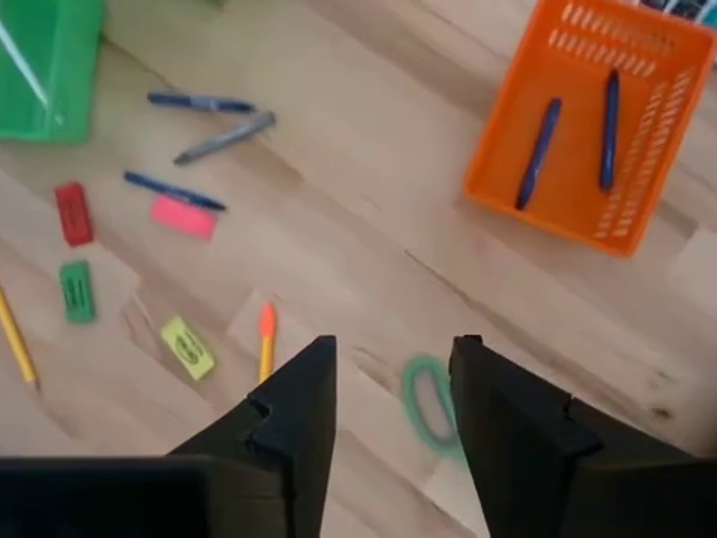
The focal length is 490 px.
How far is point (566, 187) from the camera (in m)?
0.35
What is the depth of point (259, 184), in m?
0.38
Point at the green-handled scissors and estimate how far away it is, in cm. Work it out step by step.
Position in the image: (424, 365)
Endpoints: (420, 355), (438, 452)
Apparent span = sqrt((438 - 420)**2 + (452 - 355)**2) = 99 px
Actual span ~ 7.2 cm
Distance = focal length * actual span / apparent span = 490 * 7.2 / 99 = 35.6 cm
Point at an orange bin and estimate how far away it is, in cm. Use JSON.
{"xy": [590, 36], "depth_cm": 33.3}
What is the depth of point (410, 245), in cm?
36.6
